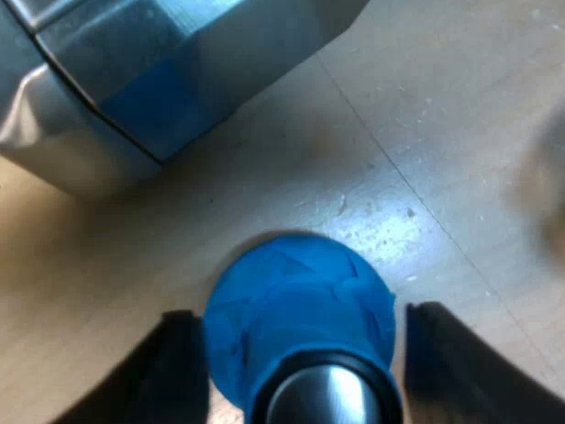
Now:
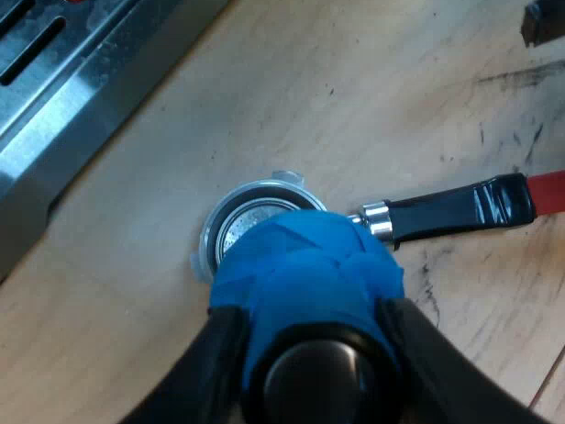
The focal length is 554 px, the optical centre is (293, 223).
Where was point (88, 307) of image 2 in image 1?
[351, 185]
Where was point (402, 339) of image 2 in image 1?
on the gripper
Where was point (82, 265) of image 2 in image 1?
[360, 112]
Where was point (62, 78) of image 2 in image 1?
out of view
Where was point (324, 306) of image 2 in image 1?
on the gripper
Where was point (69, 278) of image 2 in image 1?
[334, 126]
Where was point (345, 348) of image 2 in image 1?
moved
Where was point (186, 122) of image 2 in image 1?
out of view
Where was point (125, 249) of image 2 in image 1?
[434, 107]
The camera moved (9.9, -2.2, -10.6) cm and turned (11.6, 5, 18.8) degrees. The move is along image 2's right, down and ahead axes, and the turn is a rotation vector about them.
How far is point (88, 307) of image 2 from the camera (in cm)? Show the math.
Same point in image 1: (351, 185)
Lens distortion: small
Corrected for the turn = (351, 185) rotated by (-11.6, -5, -18.8) degrees = (306, 287)
Shift in x = 306 − 88 = 218 px
Pixels from centre = 306 − 293 = 13 px
Depth = (focal length × move right − pixels from centre × move ahead) / shift = (554 × 9.9 − 13 × (-10.6)) / 218 = (5484.6 − (-137.8)) / 218 = 5622.4 / 218 = 25.8 cm
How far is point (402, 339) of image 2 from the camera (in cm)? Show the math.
Same point in image 1: it moves with the camera, so can't triangulate
Depth by eye ≈ 9.7 cm
